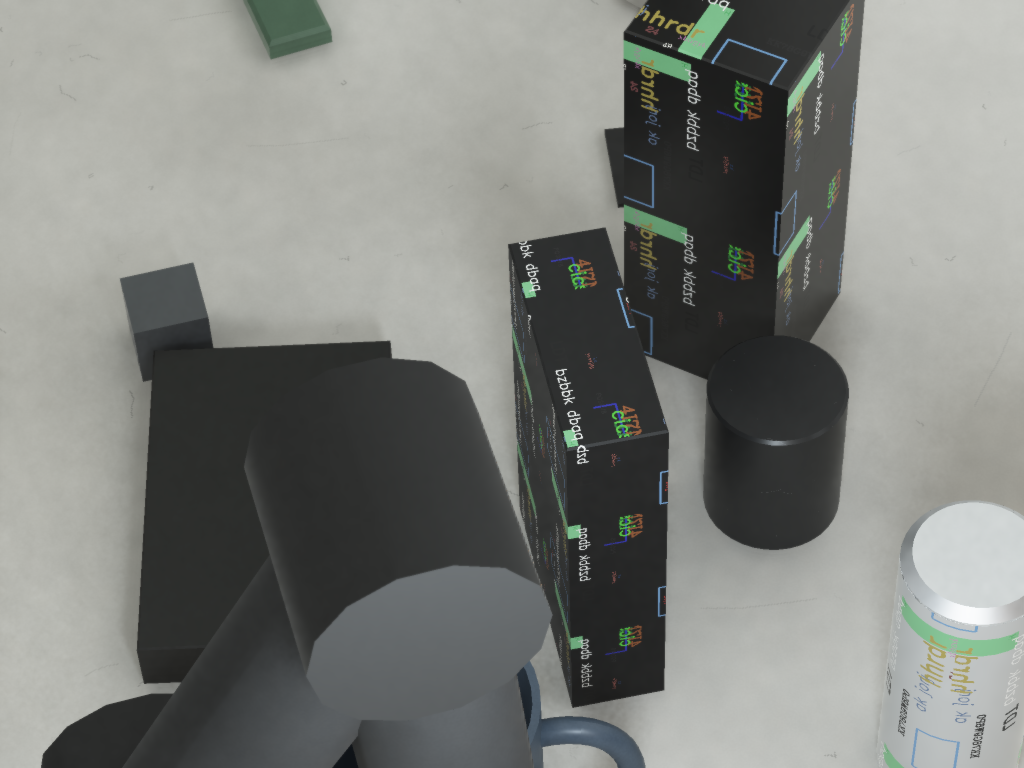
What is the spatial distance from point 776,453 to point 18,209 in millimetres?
381

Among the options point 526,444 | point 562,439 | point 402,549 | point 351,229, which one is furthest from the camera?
point 351,229

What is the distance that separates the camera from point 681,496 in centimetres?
123.8

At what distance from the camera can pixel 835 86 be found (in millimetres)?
1178

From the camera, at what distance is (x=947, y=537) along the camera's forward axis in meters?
1.056

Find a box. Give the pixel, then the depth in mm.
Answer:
(736, 170), 1169 mm

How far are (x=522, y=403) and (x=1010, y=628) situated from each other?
21.6 centimetres

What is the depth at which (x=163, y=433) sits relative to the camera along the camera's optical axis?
123.5 centimetres

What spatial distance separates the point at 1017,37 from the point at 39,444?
48.5 cm

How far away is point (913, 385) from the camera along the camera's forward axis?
1.271 metres

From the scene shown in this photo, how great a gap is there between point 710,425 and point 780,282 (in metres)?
0.068

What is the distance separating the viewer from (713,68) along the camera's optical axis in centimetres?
113.4

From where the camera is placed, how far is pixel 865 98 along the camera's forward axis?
1377 millimetres

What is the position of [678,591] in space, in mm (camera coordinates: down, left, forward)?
(82, -66, 1208)

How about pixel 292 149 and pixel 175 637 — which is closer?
pixel 175 637

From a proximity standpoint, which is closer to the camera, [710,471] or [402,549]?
[402,549]

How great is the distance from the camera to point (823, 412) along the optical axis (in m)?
1.174

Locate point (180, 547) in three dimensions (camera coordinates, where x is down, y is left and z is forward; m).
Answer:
(0.064, 0.130, 1.199)
